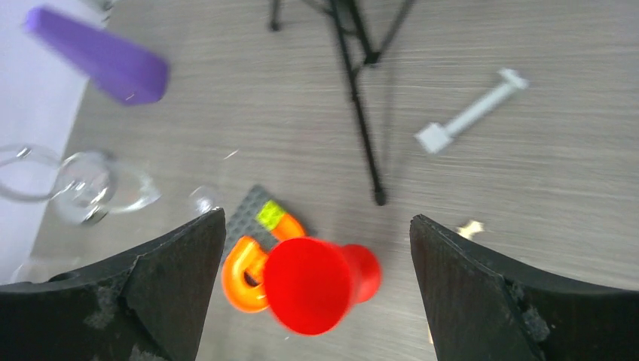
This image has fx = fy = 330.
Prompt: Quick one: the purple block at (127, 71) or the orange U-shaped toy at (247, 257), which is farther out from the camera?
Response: The purple block is the more distant one.

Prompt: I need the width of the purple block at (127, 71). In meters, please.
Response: I'd put it at 0.079 m.

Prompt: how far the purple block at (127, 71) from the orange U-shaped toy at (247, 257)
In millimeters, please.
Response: It's about 394 mm.

